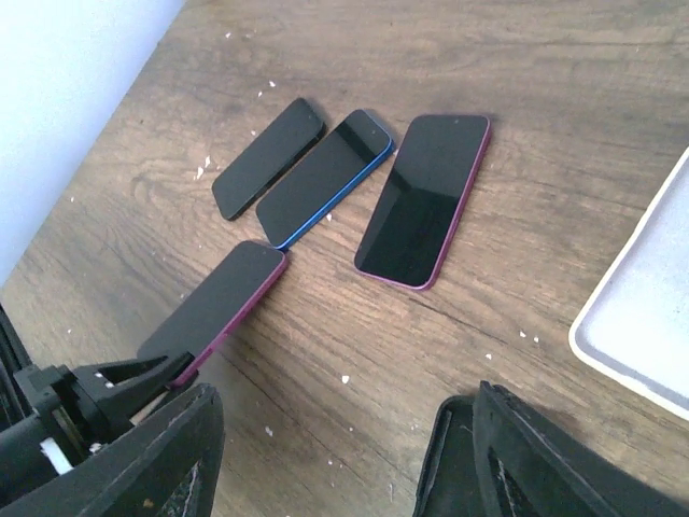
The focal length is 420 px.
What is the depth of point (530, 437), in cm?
7.0
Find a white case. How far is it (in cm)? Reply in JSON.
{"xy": [646, 312], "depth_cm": 22.8}
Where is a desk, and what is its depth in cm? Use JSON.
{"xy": [516, 66], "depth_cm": 33.8}
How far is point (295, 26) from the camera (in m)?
0.534
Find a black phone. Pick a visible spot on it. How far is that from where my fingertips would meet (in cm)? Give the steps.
Where the fingertips would meet: pixel (349, 410), depth: about 9.5 cm
Black phone: pixel (267, 158), depth: about 44.5 cm
Forward = object depth - fingertip depth = 44.5 - 9.5 = 35.0 cm
Right of the fingertips: about -8.1 cm
Down from the fingertips: about -14.0 cm
Straight-line distance = sqrt(forward^2 + right^2 + down^2) = sqrt(35.0^2 + (-8.1)^2 + (-14.0)^2) = 38.6 cm
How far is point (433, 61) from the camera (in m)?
0.387
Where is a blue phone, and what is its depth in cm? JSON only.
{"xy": [324, 175], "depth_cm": 39.2}
